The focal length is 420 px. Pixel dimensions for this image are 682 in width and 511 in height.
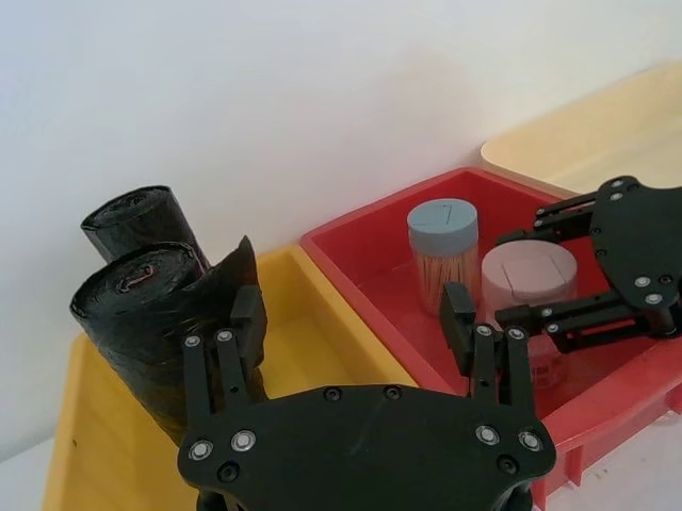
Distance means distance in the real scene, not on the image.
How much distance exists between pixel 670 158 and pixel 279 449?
582 millimetres

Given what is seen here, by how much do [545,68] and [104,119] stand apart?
1.374 feet

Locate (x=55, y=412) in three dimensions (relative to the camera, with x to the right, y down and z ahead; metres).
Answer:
(-0.230, 0.126, 0.336)

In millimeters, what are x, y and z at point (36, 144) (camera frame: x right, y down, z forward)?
(-188, -70, 258)

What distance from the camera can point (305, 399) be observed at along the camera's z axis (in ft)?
0.365

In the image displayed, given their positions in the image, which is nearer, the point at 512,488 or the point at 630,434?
the point at 512,488

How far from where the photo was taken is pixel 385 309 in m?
0.361

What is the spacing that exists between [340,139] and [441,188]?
0.113m

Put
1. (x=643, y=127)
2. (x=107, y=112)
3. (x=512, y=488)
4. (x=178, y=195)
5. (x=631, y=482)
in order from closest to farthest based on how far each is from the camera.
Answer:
(x=512, y=488)
(x=631, y=482)
(x=107, y=112)
(x=178, y=195)
(x=643, y=127)

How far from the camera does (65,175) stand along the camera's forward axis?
27.1 centimetres

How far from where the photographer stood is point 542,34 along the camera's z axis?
1.380 ft

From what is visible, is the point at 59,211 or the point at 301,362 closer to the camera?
the point at 59,211

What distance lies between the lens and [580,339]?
0.584ft

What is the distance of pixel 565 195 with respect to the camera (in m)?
0.320

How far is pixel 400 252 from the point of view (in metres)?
0.404

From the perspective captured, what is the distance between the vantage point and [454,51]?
0.375 m

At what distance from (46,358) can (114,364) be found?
21.9 cm

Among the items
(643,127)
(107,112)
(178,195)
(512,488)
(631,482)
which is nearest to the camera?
(512,488)

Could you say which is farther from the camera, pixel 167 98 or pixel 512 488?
pixel 167 98

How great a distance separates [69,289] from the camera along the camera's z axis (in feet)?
0.993

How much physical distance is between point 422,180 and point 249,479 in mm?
350

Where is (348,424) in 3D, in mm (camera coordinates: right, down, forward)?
(2, 42, 104)

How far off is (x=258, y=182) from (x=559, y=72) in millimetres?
356
